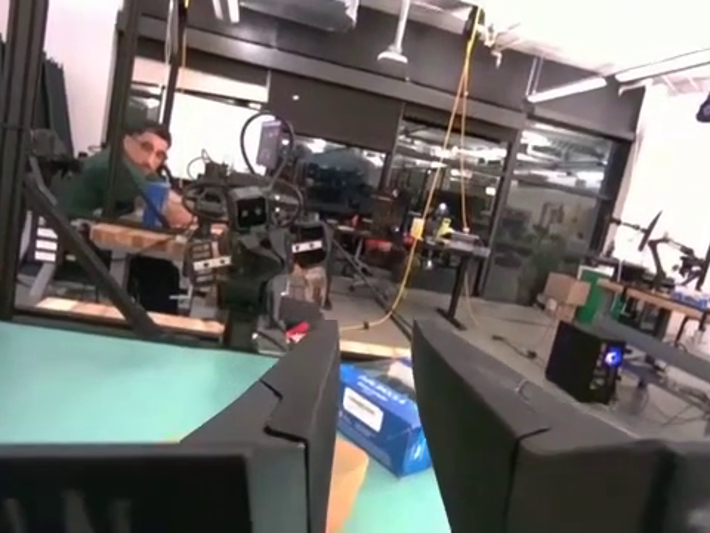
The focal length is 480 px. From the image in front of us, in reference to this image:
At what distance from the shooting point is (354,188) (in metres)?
4.32

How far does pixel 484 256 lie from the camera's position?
4.26 metres

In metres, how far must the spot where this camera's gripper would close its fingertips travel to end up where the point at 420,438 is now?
0.47

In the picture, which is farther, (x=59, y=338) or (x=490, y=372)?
(x=59, y=338)

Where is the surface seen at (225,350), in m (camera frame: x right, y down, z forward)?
(-0.215, 0.138, 0.789)

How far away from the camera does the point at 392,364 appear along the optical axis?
0.73m

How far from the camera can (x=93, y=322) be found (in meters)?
0.78

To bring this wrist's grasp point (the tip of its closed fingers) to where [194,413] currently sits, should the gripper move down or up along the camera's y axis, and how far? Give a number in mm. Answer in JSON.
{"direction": "down", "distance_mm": 163}

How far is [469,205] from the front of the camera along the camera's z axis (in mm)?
4701

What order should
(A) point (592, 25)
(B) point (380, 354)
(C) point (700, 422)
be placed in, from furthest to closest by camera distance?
(A) point (592, 25) → (C) point (700, 422) → (B) point (380, 354)

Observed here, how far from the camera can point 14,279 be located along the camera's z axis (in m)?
0.71

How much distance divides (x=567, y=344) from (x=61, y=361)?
10.900ft

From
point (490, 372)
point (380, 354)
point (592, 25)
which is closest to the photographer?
point (490, 372)

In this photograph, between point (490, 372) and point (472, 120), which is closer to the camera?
point (490, 372)

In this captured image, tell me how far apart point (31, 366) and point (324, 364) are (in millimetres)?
685

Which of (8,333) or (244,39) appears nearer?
(8,333)

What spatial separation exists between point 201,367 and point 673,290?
132.17 inches

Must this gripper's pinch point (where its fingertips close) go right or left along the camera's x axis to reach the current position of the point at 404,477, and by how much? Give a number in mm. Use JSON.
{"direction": "right", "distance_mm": 48}

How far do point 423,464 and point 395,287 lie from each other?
383.0cm

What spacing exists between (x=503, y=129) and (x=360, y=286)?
2.04 metres

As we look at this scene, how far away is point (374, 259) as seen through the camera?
4356 millimetres

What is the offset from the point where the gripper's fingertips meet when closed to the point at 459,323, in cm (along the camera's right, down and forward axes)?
(93.6, 49.7, 427.6)

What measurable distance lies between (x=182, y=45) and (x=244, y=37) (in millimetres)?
505

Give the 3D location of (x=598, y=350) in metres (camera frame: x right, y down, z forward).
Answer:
(1.578, 0.542, 3.142)

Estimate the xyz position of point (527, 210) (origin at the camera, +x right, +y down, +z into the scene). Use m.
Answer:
(1.775, -0.574, 4.982)

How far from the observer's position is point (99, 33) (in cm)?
341.5

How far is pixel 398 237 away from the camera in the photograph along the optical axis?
4.16 meters
